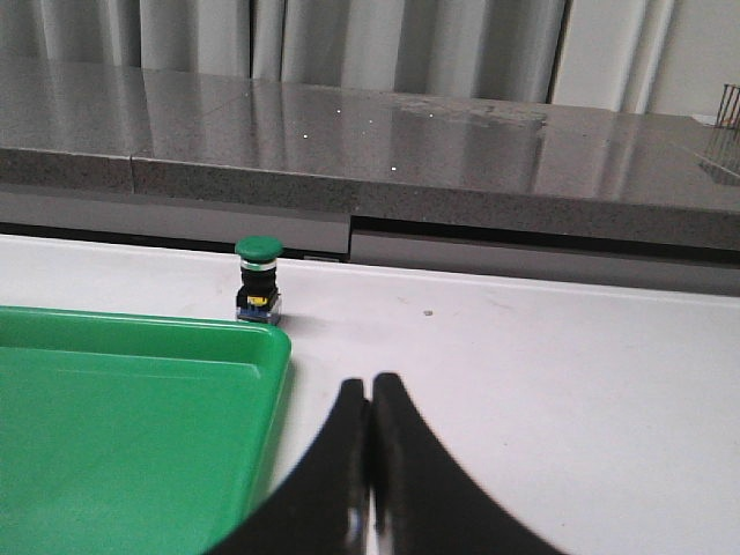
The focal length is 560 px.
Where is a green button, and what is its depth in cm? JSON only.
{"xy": [256, 248], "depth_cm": 46.4}
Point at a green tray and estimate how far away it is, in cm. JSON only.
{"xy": [137, 416], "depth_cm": 38.6}
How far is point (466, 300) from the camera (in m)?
0.570
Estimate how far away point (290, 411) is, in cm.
40.2
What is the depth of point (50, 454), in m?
0.350
